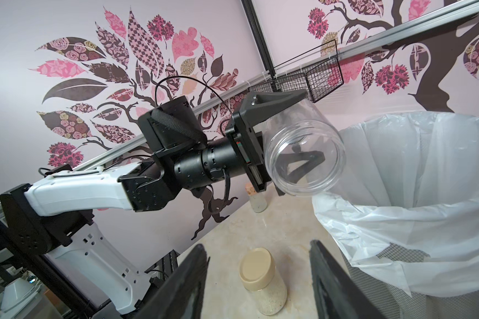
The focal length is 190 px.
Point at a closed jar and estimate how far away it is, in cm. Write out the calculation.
Position in the image: (263, 286)
Opposite edges: (246, 289), (279, 274)
Span in the image = √((279 - 246)² + (289 - 274)²) = 36 px
Real span ≈ 7.8 cm
Depth = focal length × real span / span in the image = 190 × 7.8 / 36 = 41.2 cm
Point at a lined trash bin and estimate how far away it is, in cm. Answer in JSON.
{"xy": [429, 188], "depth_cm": 35.3}
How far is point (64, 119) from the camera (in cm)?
57.2
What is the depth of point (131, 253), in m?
0.702
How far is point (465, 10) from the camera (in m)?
0.357
